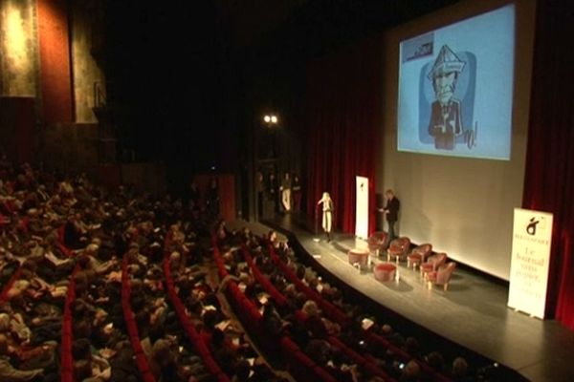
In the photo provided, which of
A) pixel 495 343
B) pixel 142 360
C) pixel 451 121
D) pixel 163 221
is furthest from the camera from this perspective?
pixel 163 221

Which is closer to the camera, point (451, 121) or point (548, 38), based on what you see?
point (548, 38)

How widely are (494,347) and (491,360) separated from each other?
0.29 metres

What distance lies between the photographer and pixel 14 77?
1418cm

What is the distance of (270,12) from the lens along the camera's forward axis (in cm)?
1085

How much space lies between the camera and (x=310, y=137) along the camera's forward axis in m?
12.6

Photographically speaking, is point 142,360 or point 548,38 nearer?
point 142,360

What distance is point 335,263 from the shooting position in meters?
8.66

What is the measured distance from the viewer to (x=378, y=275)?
770cm

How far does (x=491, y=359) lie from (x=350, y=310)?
1.68 meters

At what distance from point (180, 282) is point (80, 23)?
1170 cm

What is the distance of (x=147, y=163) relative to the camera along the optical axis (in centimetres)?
1398

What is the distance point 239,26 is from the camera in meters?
12.3

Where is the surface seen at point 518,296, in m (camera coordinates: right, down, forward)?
(2.85, 1.30, 6.36)

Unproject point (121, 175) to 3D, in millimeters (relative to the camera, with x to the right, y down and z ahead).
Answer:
(-4359, -415, 13602)

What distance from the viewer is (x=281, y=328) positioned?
5.20m

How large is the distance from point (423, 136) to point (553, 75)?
278cm

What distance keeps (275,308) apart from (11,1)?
12.9m

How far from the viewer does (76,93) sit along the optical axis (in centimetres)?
1533

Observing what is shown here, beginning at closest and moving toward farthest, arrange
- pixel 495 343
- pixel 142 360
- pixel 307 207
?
pixel 142 360 → pixel 495 343 → pixel 307 207

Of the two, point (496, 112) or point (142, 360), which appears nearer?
point (142, 360)

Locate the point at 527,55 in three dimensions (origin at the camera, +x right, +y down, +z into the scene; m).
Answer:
(3.08, -1.73, 6.63)

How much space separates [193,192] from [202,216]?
85 cm
